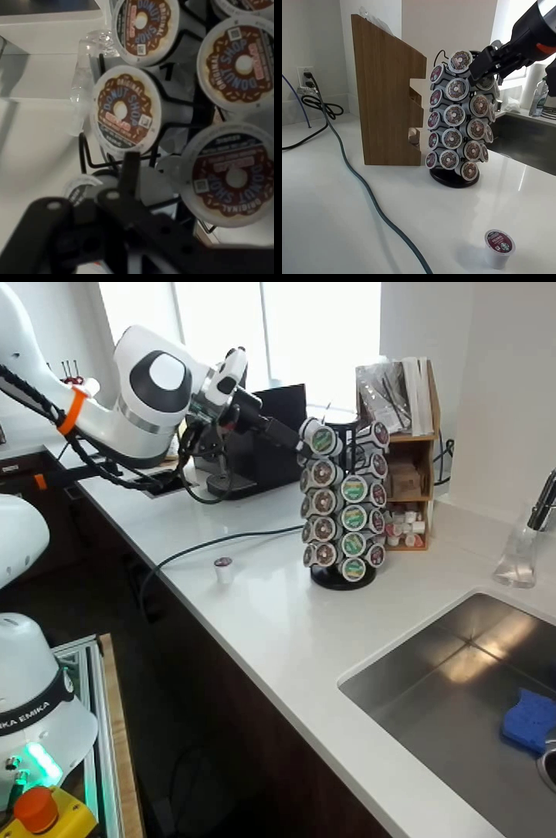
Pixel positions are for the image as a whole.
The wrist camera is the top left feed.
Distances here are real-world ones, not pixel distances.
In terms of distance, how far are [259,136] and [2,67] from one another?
27.86 inches

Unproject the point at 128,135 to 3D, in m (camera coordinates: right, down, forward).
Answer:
(-0.004, -0.001, 0.184)

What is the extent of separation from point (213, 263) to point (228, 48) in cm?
12.6

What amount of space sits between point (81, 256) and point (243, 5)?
15.8 cm

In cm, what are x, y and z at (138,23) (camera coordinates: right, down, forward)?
(0.1, -6.7, 20.3)

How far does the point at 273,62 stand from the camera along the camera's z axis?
175mm

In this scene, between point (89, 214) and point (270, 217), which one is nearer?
point (89, 214)

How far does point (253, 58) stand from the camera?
0.17 m

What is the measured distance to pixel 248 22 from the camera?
17.4 centimetres

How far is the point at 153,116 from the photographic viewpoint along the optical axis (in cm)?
17.5

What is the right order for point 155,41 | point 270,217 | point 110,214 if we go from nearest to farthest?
point 110,214 < point 270,217 < point 155,41

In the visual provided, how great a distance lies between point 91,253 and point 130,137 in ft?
0.25

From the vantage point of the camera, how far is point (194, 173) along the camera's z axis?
15.9 centimetres

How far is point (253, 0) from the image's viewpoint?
190 mm

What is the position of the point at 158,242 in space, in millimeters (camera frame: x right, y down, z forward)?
(6, 27, 88)

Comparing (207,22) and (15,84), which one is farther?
(15,84)

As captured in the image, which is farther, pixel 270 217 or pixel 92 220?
pixel 270 217

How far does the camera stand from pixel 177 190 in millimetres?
182

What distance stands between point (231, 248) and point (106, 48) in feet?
1.85

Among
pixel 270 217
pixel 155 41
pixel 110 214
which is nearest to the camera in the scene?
pixel 110 214

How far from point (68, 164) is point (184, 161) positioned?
0.51 metres

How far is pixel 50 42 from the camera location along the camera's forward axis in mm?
672

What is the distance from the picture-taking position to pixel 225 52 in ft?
0.57
